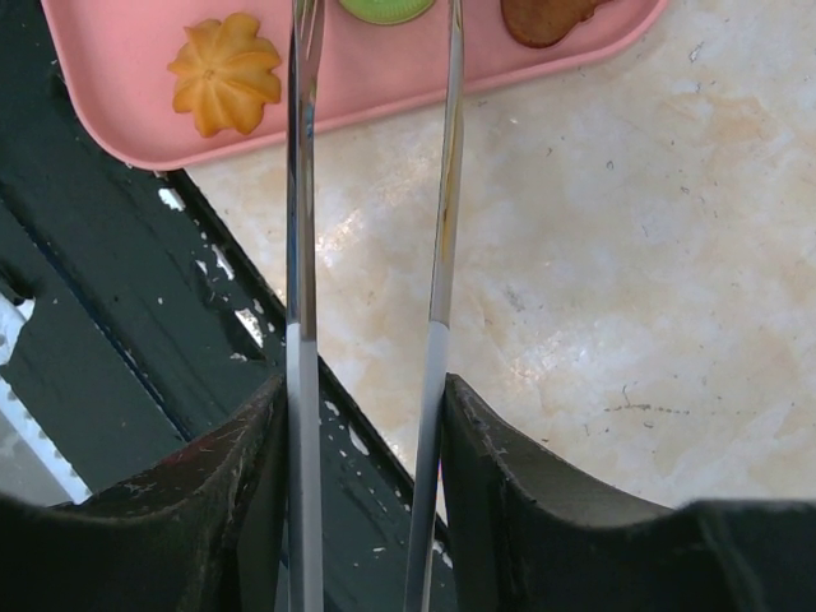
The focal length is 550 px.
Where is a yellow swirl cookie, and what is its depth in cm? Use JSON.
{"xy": [223, 64], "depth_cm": 19.9}
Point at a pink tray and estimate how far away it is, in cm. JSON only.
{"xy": [119, 37], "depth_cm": 20.8}
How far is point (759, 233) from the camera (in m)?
0.20
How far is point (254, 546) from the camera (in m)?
0.07
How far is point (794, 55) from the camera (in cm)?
18.9
